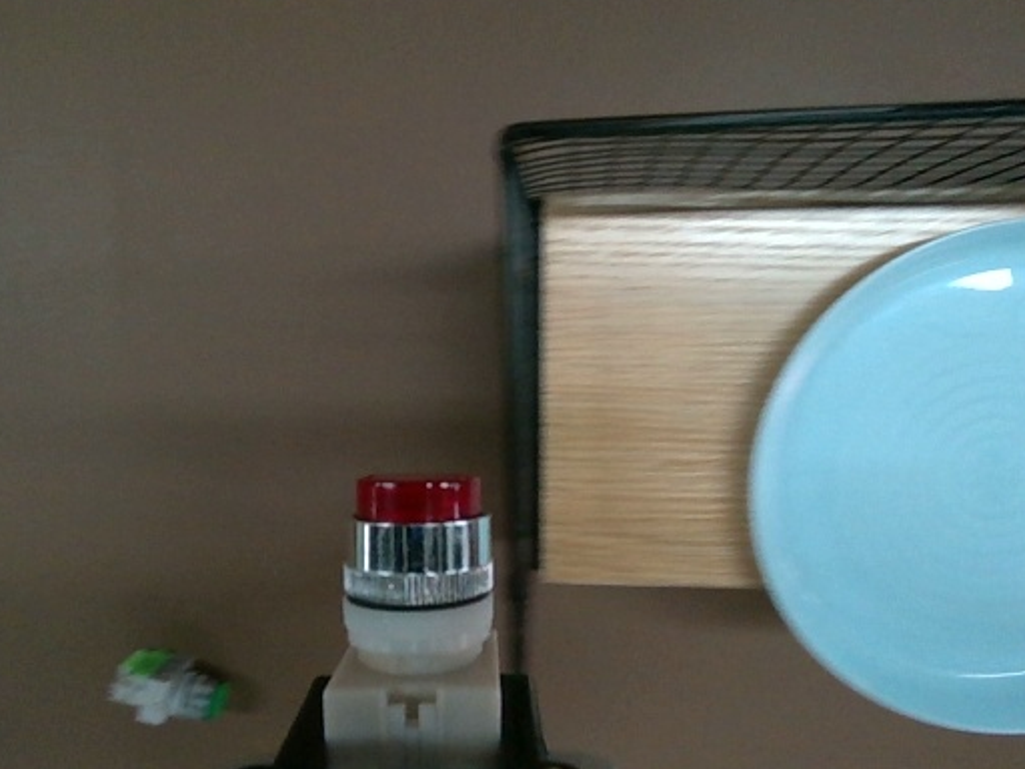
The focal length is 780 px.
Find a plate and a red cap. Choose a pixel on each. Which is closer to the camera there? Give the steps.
Plate: pixel (931, 447), depth ≈ 28.7 cm
Red cap: pixel (401, 499), depth ≈ 14.5 cm
Comparison: 14.5 < 28.7
Closer to the camera: red cap
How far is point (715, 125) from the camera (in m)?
0.22
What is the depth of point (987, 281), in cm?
27.3
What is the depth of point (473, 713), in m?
0.13
